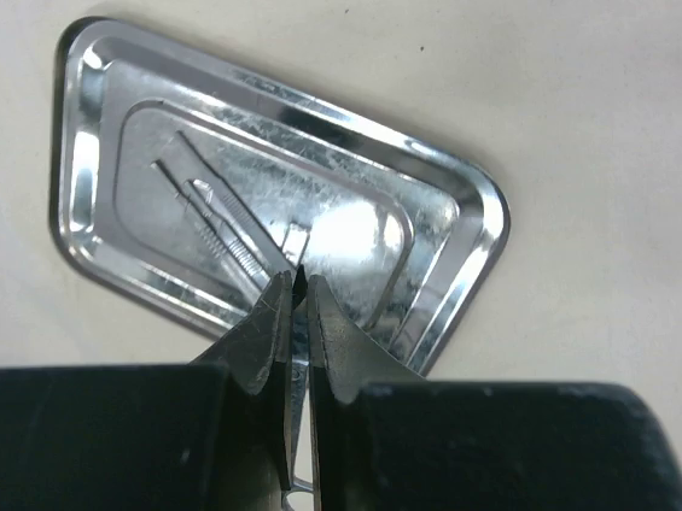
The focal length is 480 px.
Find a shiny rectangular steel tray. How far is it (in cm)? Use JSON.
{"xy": [269, 178], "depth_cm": 24.7}
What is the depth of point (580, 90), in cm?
18.8
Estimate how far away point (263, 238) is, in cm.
26.2
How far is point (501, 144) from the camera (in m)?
0.20
